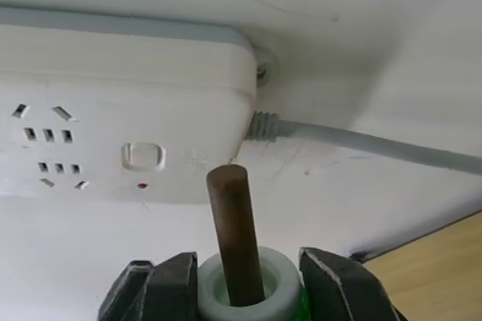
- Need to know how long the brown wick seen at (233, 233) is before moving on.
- Roughly 2.7 centimetres.
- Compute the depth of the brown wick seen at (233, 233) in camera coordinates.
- I'd estimate 8.6 centimetres.
